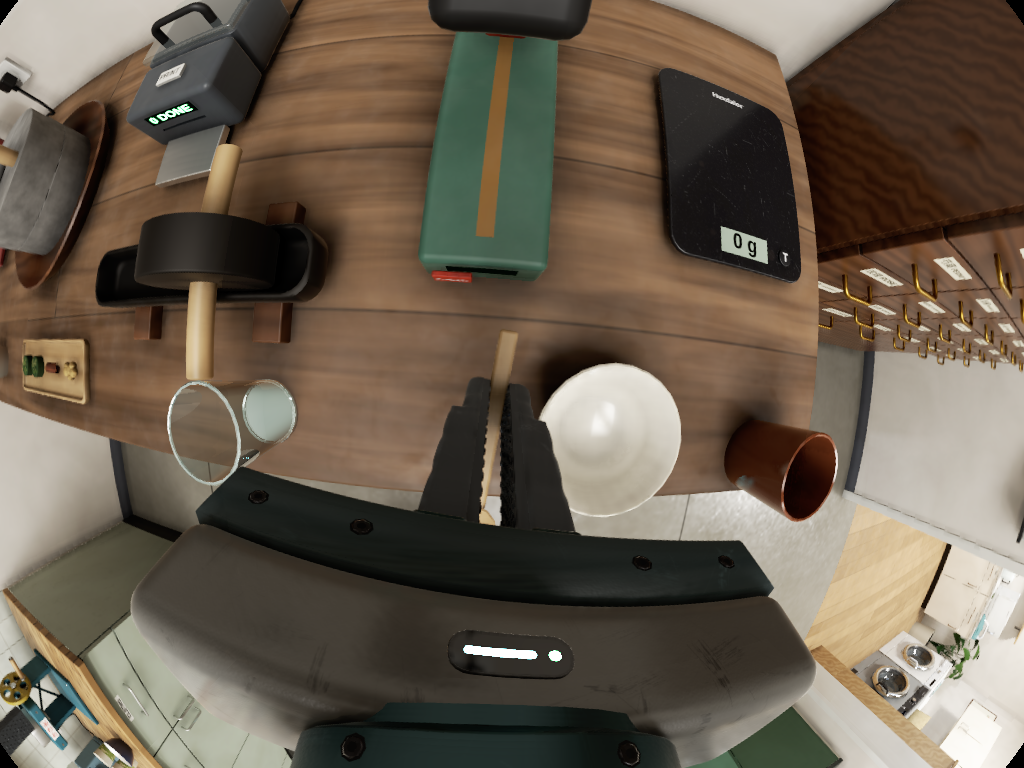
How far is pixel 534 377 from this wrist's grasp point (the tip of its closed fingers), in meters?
0.10

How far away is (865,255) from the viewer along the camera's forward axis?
295mm

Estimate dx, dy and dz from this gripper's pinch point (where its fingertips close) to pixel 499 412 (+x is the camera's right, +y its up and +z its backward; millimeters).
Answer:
(2, -6, 4)

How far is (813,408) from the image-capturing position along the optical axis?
1.29m

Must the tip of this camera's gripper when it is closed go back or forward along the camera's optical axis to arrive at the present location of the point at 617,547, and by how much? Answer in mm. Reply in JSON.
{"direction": "back", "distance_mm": 132}

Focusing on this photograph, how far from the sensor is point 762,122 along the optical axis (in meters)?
0.28

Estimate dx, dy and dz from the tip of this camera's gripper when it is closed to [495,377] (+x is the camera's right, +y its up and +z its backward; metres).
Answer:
(0.000, 0.013, 0.006)

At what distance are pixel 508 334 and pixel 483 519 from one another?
109 mm

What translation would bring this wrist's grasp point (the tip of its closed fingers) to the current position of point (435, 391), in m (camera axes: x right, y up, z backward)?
(-0.052, 0.003, -0.089)

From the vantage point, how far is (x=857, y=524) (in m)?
1.42

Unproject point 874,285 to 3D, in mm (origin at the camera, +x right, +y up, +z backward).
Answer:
(565, 153, -379)

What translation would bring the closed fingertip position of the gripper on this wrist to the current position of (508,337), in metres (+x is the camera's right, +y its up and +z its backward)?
(0.007, 0.034, 0.009)

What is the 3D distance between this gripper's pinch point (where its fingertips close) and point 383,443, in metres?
0.14

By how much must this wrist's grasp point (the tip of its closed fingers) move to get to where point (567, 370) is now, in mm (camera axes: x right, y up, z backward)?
(54, 20, -97)

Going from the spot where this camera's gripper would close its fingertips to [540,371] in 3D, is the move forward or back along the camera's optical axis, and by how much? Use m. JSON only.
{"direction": "forward", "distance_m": 0.095}

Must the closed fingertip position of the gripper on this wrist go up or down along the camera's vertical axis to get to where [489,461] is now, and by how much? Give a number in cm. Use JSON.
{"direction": "down", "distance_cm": 3.4}

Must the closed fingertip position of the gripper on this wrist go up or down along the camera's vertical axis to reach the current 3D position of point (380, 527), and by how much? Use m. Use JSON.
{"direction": "down", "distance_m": 0.019}

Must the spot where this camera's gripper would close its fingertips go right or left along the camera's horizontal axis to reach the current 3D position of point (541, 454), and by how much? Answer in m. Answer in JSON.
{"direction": "right", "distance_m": 0.019}
